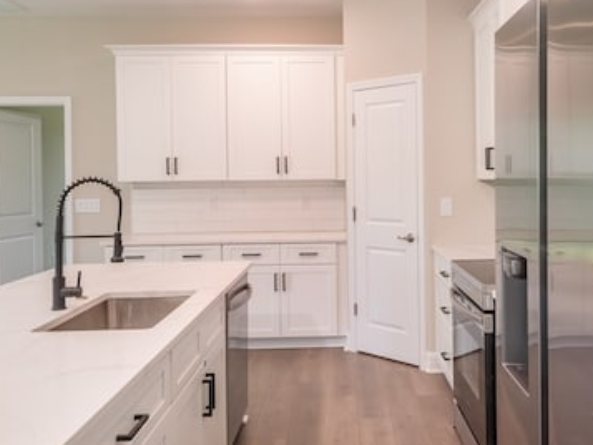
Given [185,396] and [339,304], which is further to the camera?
[339,304]

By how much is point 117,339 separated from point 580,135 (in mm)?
1382

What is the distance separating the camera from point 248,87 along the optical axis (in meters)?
4.48

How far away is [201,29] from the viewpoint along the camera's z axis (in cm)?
481

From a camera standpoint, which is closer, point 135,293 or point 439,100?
point 135,293

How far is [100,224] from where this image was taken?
5048 millimetres

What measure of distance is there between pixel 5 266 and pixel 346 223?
3363mm

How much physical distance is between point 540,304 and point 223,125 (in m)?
3.67

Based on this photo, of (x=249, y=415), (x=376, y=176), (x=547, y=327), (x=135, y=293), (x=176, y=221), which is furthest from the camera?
(x=176, y=221)

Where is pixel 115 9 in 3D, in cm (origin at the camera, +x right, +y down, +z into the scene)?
(-160, -191, 465)

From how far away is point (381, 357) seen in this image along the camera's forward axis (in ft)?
13.4

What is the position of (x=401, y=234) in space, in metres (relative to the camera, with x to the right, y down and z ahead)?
(0.79, 0.09, 3.84)

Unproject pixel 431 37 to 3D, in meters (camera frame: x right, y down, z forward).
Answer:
(0.99, -1.36, 3.61)

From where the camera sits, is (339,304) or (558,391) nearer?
(558,391)

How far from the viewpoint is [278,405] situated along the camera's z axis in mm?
3345

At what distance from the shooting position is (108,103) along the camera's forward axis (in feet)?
16.3

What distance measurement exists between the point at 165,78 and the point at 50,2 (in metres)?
1.15

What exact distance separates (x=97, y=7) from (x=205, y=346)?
3702 millimetres

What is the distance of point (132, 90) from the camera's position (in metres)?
4.58

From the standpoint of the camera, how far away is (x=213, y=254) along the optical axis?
4416 mm

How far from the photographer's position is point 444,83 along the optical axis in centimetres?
363

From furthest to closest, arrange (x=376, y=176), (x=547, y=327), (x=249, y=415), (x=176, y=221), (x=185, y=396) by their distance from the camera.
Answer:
(x=176, y=221) → (x=376, y=176) → (x=249, y=415) → (x=185, y=396) → (x=547, y=327)

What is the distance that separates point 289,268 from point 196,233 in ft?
3.27
